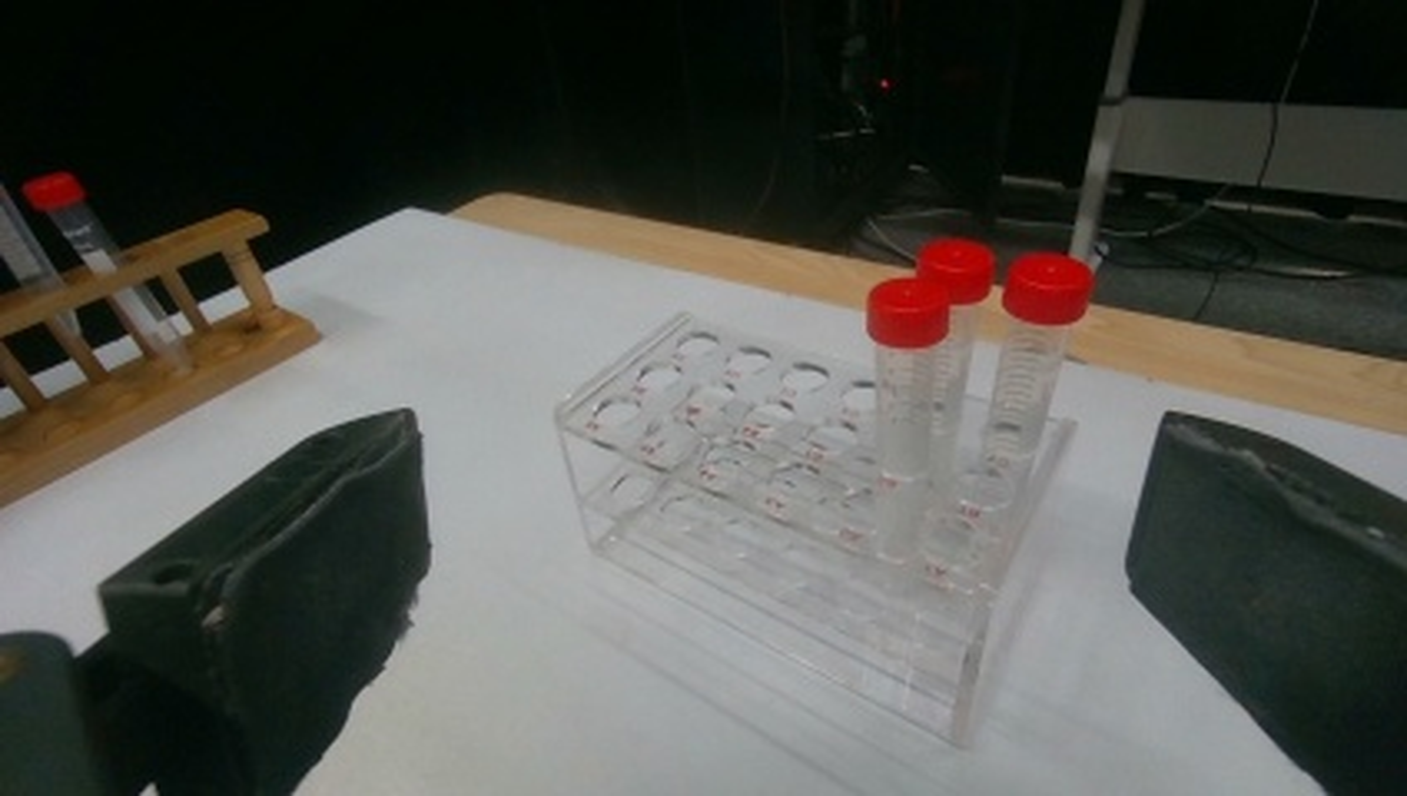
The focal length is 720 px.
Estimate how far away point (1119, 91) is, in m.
1.383
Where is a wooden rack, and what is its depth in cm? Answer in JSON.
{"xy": [71, 422], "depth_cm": 39.2}
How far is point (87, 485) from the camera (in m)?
0.370
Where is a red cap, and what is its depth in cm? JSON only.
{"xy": [907, 306], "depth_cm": 18.0}
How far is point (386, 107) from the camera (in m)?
1.321
